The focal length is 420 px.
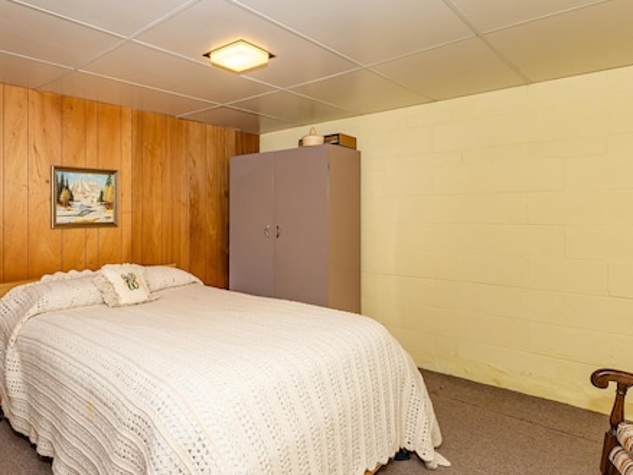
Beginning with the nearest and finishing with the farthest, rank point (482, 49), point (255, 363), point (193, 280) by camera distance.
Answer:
1. point (255, 363)
2. point (482, 49)
3. point (193, 280)

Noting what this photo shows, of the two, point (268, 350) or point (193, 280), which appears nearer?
point (268, 350)

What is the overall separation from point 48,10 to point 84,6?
0.19 m

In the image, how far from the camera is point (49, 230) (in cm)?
316

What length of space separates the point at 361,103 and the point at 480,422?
257 cm

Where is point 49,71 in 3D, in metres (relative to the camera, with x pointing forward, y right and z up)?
(2.64, -1.78, 1.11)

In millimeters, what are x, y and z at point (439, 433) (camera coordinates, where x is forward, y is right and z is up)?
(2574, 699, -1127)

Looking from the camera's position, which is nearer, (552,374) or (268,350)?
(268,350)

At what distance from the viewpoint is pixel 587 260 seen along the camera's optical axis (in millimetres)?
3110

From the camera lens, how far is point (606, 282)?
305 cm

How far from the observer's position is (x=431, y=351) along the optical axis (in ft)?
12.6

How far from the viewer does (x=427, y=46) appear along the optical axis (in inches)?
97.1

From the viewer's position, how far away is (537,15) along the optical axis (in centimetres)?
212

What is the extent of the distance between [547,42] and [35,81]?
10.9 feet

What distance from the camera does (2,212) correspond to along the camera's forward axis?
2888 mm

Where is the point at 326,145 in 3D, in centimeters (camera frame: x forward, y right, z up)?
(371, 8, 82)

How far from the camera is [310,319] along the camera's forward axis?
245cm

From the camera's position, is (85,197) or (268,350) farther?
(85,197)

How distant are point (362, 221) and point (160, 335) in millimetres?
2489

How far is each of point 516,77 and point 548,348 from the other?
198 cm

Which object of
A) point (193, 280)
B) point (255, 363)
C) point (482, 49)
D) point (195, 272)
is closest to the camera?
point (255, 363)

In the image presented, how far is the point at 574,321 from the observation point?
125 inches

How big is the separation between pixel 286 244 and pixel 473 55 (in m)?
2.17
